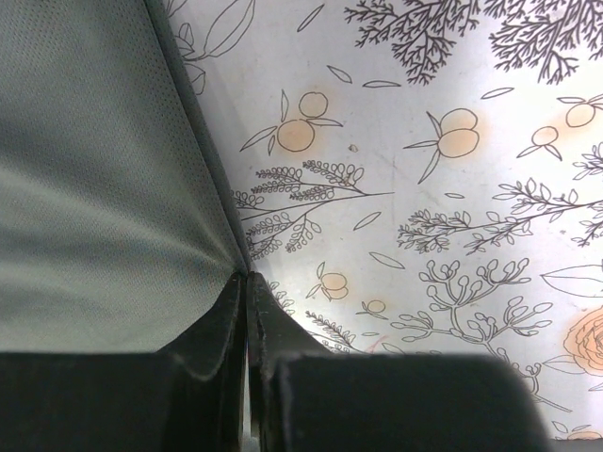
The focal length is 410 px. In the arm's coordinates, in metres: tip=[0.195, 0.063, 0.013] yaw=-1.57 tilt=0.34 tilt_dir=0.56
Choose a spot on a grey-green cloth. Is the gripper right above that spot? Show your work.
Grey-green cloth: pixel (41, 239)
Spot straight below the gripper: (252, 263)
Error right in the picture ≈ -0.087 m
Error up in the picture ≈ 0.004 m
Picture right, in the arm's axes = (cos(yaw), sin(yaw)) = (cos(-1.57), sin(-1.57)) = (0.001, -1.000)
Picture up, in the arm's axes = (-sin(yaw), cos(yaw)) = (1.000, 0.001)
Move = error right × picture right + error up × picture up = -0.087 × (0.001, -1.000) + 0.004 × (1.000, 0.001) = (0.004, 0.087) m
Target = tip + move = (0.195, 0.063) + (0.004, 0.087) = (0.199, 0.150) m
Distance to move = √(0.004² + 0.087²) = 0.087 m
Lined up (within 0.02 m)? 0.087 ≥ 0.02, so no
